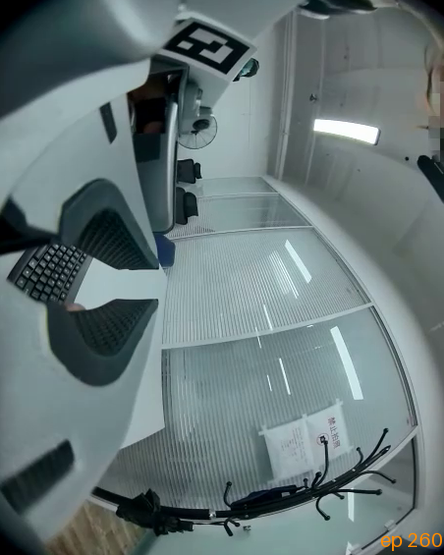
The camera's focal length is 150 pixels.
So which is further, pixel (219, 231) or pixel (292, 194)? Pixel (292, 194)
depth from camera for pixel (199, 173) 2.68 m
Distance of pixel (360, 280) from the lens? 1.04 m
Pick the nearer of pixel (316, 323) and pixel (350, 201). Pixel (316, 323)
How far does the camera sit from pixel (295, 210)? 1.91 m
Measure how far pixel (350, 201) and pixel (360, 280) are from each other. 2.15 m
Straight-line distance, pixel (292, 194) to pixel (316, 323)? 2.48 m
